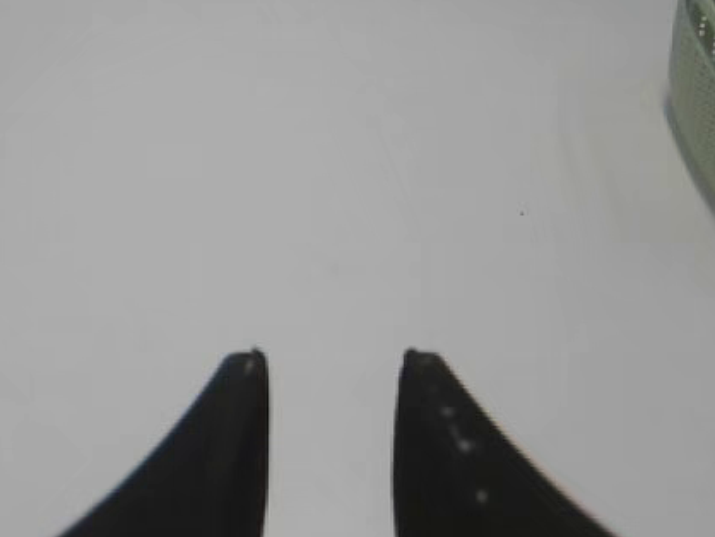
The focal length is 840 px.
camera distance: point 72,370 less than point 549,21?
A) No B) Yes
B)
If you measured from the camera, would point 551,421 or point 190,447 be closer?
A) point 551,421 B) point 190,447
B)
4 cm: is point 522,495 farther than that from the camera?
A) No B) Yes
B)
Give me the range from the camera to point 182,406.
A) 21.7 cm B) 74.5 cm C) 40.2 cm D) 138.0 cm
C)
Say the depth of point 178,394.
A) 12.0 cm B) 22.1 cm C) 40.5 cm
C)
